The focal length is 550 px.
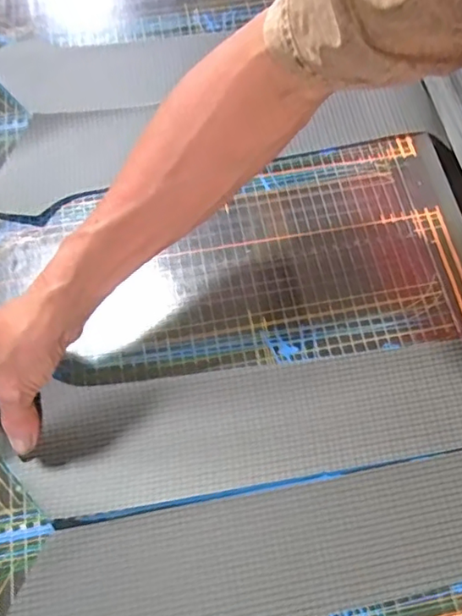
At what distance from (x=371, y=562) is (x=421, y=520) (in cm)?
4.7

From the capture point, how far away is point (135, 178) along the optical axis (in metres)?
0.366

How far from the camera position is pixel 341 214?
49.1 cm

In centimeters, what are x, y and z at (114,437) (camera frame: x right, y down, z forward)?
(-8.7, 9.7, 40.7)

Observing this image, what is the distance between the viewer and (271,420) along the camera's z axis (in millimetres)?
409

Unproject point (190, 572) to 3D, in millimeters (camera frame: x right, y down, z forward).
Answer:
(-28, 182, 364)

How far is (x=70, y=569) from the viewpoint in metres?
0.367

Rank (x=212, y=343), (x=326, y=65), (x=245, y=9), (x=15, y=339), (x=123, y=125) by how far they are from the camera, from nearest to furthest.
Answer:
(x=326, y=65) → (x=15, y=339) → (x=212, y=343) → (x=123, y=125) → (x=245, y=9)

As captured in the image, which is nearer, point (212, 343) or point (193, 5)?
point (212, 343)

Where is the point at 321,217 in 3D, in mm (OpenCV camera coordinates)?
(81, -79, 490)

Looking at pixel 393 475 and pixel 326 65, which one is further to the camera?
pixel 393 475

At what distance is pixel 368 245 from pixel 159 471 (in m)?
0.257

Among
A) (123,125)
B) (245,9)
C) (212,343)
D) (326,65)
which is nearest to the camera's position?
(326,65)

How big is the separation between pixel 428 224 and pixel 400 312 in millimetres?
91

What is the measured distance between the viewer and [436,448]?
39.1 cm

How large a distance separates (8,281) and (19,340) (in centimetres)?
14.0

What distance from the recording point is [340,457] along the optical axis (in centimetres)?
39.2

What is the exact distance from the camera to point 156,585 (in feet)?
1.187

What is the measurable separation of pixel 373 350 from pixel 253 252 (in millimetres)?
133

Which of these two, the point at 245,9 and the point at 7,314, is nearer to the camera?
the point at 7,314

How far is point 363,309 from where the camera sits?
1.470 ft

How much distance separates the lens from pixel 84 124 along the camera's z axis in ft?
1.776

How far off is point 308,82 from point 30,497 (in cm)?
33.5
